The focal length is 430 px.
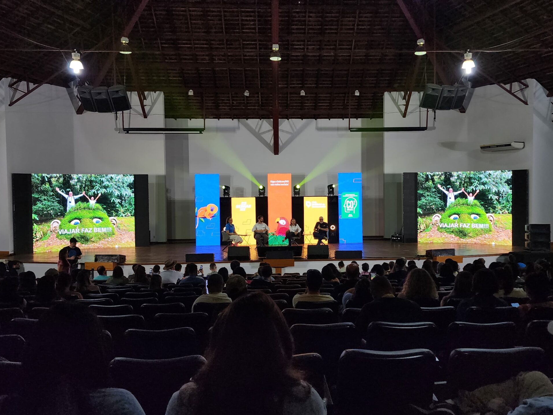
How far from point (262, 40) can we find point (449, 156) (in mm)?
8150

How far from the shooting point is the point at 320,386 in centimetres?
264

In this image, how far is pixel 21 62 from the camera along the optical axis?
13434 mm

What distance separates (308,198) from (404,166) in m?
3.95

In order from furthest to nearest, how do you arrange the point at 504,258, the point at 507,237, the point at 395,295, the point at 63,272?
the point at 507,237, the point at 504,258, the point at 63,272, the point at 395,295

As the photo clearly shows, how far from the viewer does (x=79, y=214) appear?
15.5 meters

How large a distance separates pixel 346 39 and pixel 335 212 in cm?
651

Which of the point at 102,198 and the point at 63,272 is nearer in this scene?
the point at 63,272

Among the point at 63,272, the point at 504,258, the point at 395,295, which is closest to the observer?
the point at 395,295

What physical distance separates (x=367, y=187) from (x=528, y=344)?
15.0 meters

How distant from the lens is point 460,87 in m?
12.0

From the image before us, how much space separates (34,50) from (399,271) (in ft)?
30.4

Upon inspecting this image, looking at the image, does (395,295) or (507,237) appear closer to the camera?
(395,295)

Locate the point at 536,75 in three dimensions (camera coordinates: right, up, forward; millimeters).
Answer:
(8431, 4285, 13534)

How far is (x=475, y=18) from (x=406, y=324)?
38.1 ft

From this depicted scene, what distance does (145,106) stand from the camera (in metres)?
16.6

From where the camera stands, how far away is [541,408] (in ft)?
4.39

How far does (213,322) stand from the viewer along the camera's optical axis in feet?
11.7

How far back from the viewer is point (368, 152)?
689 inches

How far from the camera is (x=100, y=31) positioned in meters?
13.3

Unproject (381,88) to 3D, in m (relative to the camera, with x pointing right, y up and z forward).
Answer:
(3.93, 4.43, 15.85)

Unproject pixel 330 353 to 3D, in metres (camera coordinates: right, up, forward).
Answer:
(0.39, -1.06, 3.10)

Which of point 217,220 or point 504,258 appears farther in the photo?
point 217,220
